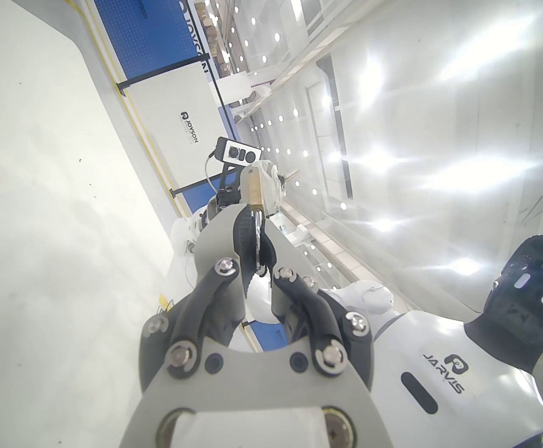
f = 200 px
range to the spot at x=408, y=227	4.47 metres.
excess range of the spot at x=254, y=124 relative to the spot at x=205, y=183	4.33 metres.
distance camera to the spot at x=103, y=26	2.04 metres.
